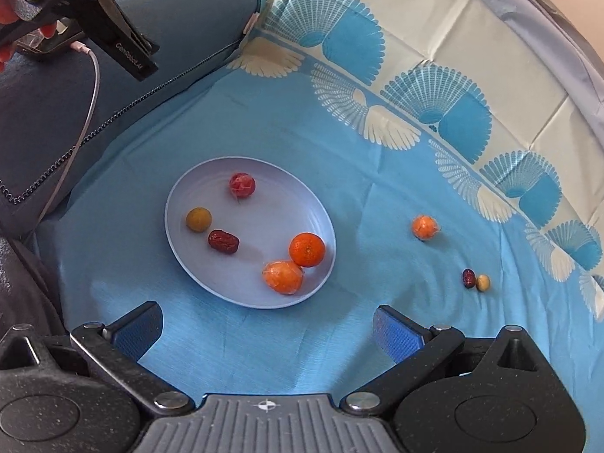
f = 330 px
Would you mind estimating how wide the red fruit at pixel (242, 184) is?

0.031 m

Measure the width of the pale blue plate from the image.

0.192 m

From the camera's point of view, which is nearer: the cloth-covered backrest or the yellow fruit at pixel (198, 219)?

the yellow fruit

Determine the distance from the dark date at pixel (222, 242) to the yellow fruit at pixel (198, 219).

0.035 m

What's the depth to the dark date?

0.328 m

